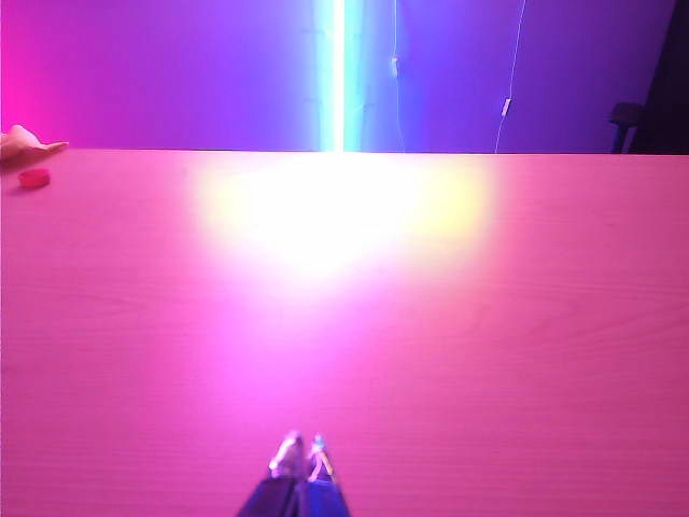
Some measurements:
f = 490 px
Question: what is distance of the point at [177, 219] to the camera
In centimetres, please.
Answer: That's 51.6 cm.

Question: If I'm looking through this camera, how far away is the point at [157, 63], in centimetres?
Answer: Approximately 178.2 cm.

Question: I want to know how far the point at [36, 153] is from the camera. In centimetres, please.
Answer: 67.6 cm, roughly.

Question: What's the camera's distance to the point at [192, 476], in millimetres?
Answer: The point at [192, 476] sits about 254 mm away.

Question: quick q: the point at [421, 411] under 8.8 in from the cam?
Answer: No.

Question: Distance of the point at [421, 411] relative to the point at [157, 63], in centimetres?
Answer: Looks like 185.1 cm.

